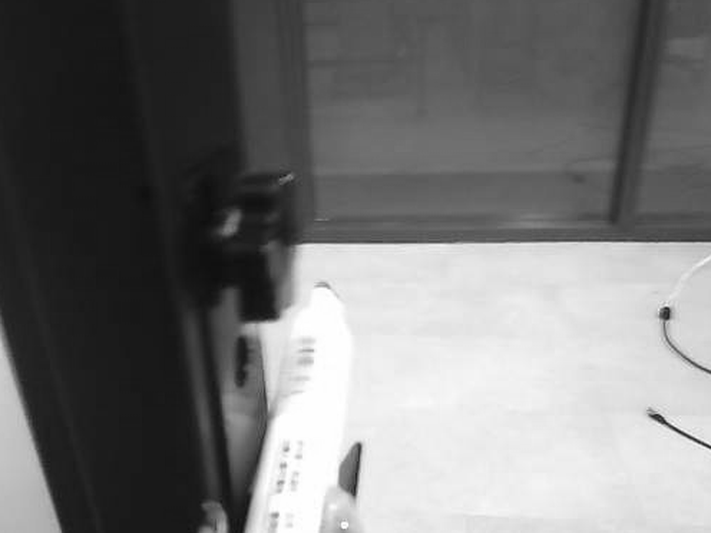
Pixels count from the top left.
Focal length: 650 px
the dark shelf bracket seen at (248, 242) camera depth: 3.6 inches.
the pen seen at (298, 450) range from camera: 4.7 inches.
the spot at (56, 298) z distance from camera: 3.4 inches.
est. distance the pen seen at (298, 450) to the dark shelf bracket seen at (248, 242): 1.9 inches.
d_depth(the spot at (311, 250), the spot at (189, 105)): 86.4 inches.
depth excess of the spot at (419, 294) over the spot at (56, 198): 73.9 inches.
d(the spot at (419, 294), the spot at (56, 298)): 74.3 inches.
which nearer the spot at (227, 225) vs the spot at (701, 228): The spot at (227, 225).
